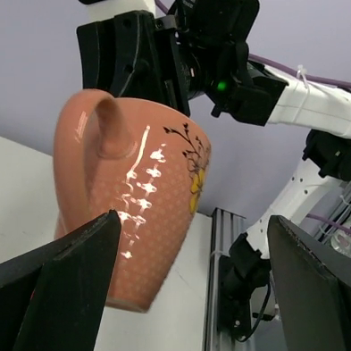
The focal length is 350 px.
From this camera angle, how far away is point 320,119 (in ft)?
1.47

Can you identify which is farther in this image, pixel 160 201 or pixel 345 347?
pixel 160 201

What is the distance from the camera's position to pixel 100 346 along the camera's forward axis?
547mm

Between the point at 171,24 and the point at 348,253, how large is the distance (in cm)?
96.8

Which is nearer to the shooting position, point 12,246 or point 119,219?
point 119,219

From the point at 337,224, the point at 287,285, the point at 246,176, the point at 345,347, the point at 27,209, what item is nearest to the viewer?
the point at 345,347

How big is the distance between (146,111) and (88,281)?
9.8 cm

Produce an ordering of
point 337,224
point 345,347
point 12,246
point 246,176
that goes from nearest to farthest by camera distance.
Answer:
point 345,347 < point 12,246 < point 337,224 < point 246,176

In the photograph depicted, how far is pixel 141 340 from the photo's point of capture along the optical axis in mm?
578

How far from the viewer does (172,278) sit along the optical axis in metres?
0.71

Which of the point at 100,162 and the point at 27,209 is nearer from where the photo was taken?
the point at 100,162

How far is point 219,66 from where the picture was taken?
1.133 ft

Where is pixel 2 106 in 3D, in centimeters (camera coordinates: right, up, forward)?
(-43.2, 17.2, 91.2)

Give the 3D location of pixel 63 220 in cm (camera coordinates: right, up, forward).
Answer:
(-4.8, -2.0, 15.4)

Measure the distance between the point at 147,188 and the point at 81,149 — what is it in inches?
1.63

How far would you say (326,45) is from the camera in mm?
738

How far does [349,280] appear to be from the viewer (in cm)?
7.7

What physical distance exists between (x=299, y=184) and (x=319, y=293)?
52.4cm

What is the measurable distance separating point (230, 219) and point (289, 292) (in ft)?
2.79

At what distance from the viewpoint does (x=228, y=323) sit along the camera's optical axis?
647 mm

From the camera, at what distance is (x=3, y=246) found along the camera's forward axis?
24.98 inches

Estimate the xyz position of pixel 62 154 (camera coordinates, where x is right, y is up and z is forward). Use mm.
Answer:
(-45, 9, 144)

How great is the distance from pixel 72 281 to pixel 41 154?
2.801 ft
